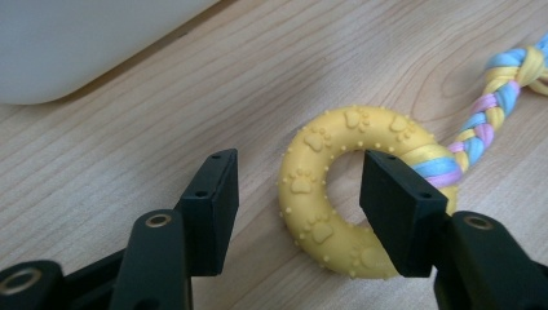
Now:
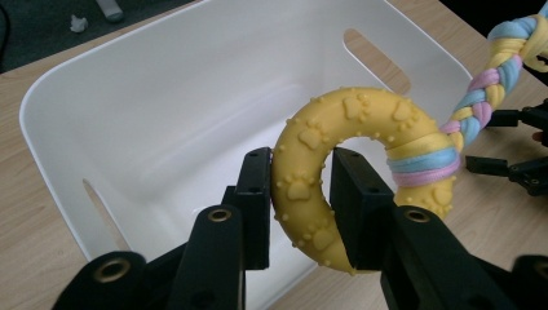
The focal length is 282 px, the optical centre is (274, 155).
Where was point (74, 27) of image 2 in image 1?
out of view
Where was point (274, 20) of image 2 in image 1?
out of view
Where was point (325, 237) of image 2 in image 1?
moved
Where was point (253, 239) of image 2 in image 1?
on the gripper
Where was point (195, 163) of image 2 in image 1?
out of view
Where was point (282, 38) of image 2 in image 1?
out of view
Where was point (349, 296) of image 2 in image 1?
[311, 102]
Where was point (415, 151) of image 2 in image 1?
moved
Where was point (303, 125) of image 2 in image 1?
moved
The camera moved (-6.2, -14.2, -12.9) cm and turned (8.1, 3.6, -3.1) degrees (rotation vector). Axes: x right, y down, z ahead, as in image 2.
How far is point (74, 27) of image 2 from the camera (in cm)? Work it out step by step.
Same point in image 1: out of view, so can't triangulate
Depth by eye ≈ 114.9 cm
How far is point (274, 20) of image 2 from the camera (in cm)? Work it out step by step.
Same point in image 1: out of view, so can't triangulate
Depth by eye ≈ 25.9 cm
